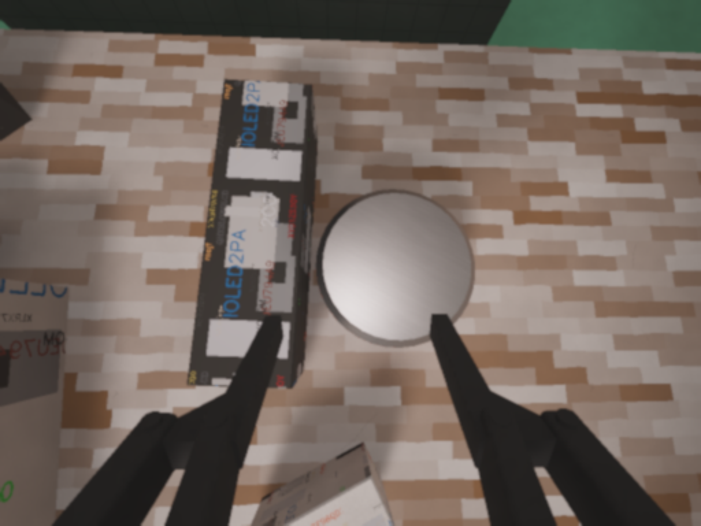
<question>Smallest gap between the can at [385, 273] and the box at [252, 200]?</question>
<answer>About 0.5 cm.</answer>
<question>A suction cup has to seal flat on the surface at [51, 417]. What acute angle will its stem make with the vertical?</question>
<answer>About 90 degrees.</answer>
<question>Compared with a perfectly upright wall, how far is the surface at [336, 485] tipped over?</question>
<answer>About 0 degrees.</answer>
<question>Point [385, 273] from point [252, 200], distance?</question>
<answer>About 7.4 cm.</answer>
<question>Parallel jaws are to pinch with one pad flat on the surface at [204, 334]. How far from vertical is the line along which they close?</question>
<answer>About 0 degrees.</answer>
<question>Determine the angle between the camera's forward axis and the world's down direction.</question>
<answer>About 11 degrees.</answer>
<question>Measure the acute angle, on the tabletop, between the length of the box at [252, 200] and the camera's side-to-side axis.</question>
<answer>About 88 degrees.</answer>
